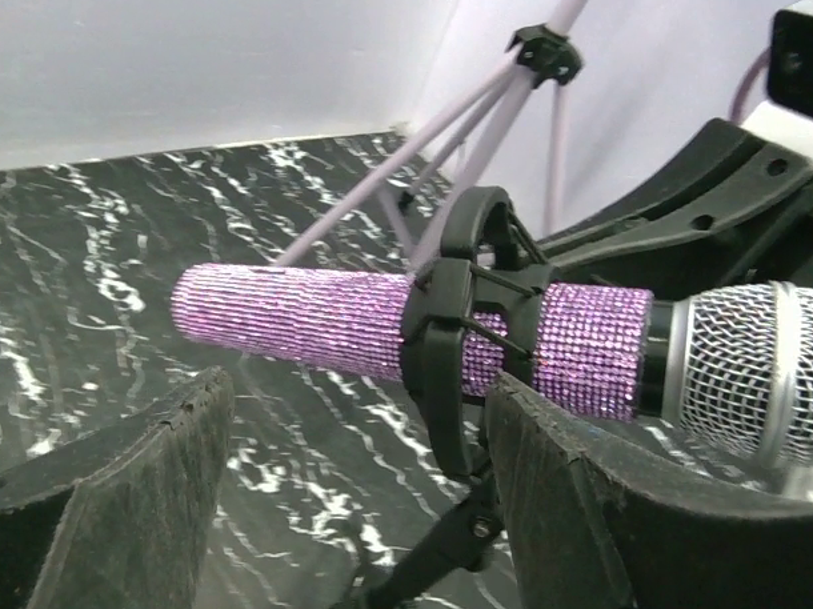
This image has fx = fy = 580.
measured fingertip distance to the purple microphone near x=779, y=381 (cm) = 10.9
